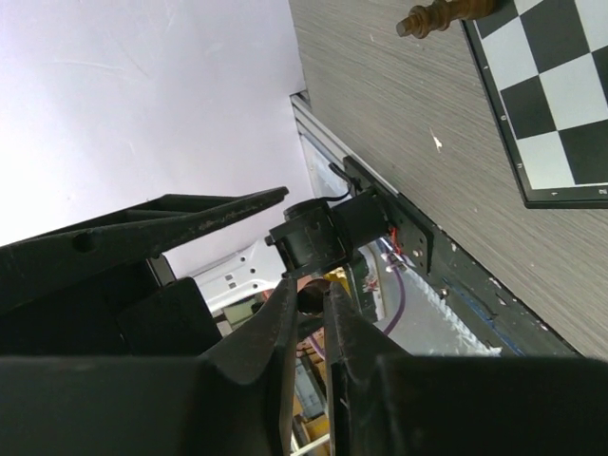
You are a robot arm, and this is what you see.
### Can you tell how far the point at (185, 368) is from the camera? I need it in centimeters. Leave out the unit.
3.6

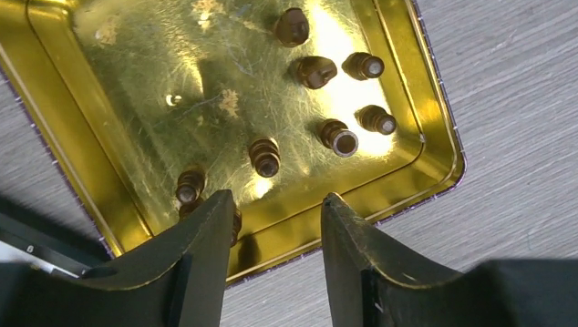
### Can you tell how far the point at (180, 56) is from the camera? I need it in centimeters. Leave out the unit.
20.9

